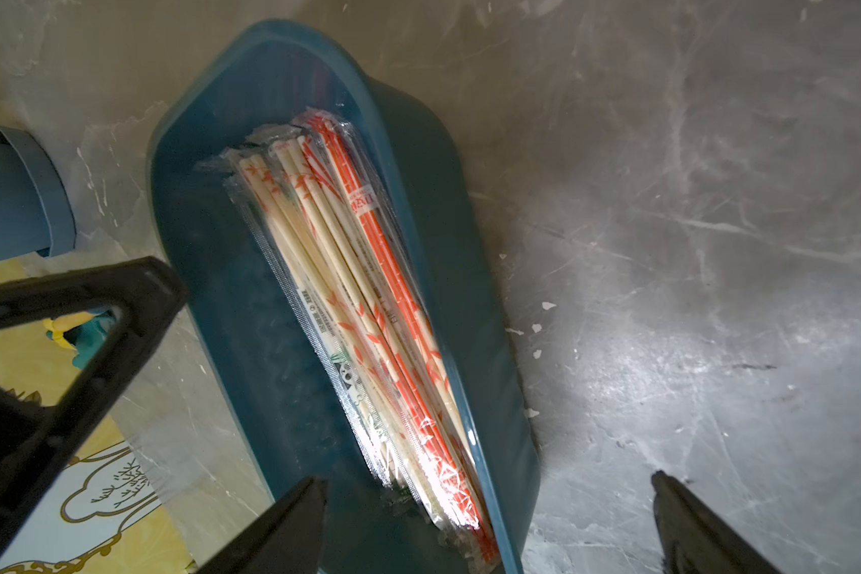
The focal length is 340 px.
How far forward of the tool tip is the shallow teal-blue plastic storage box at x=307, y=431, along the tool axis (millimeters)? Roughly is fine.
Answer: 106 mm.
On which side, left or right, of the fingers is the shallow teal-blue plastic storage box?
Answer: Left.
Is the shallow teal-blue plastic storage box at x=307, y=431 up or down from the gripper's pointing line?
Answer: Down.
